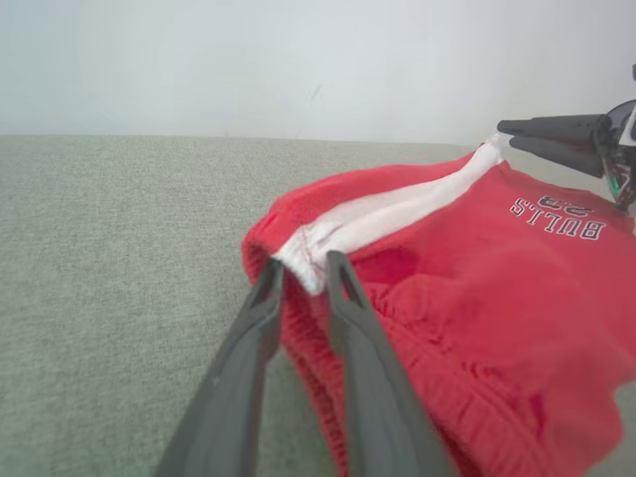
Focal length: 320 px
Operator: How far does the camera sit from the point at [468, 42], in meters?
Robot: 0.499
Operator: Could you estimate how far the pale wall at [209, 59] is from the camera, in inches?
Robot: 15.0
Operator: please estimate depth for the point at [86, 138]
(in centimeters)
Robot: 24.3
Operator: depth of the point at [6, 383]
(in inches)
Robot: 3.9
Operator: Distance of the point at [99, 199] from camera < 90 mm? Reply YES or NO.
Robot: NO
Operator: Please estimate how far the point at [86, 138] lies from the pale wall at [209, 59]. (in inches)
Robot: 7.8
